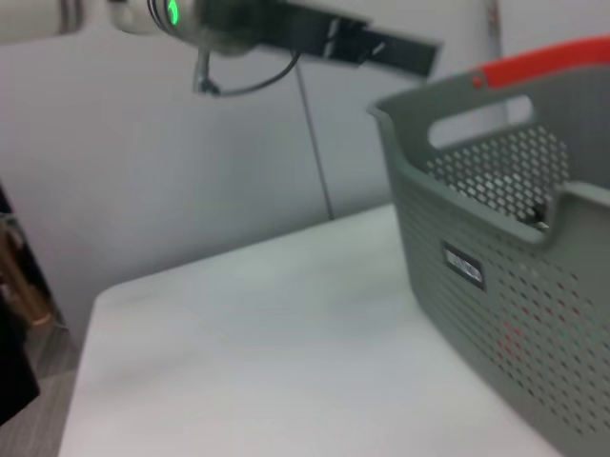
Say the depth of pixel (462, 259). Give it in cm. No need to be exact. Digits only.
40
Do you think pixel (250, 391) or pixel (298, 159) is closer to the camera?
pixel (250, 391)
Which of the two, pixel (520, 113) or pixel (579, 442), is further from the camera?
pixel (520, 113)
